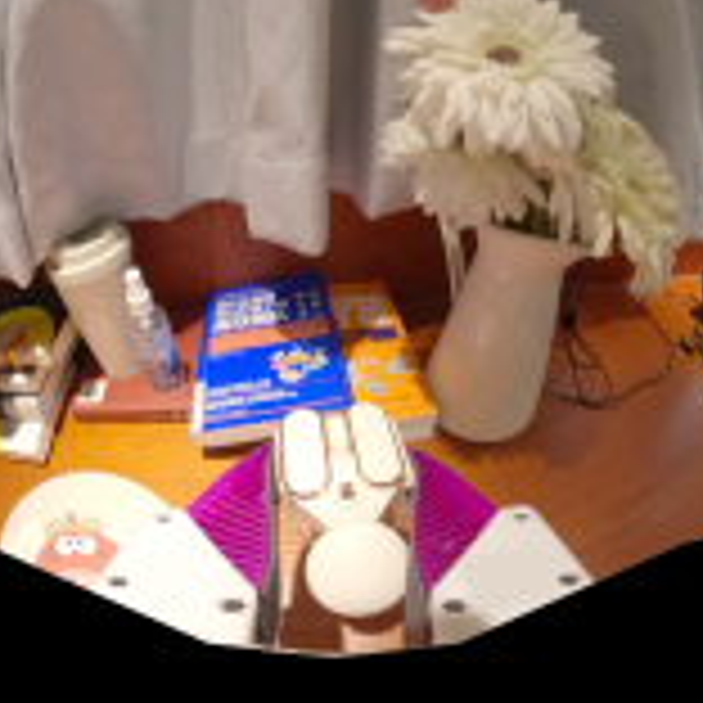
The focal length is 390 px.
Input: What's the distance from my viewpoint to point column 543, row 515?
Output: ~308mm
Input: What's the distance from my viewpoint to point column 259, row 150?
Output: ~239mm
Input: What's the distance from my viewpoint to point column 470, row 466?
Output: ~351mm
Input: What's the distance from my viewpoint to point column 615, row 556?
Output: ~261mm
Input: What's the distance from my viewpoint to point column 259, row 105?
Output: ~214mm
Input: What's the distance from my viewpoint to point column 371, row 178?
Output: ~307mm
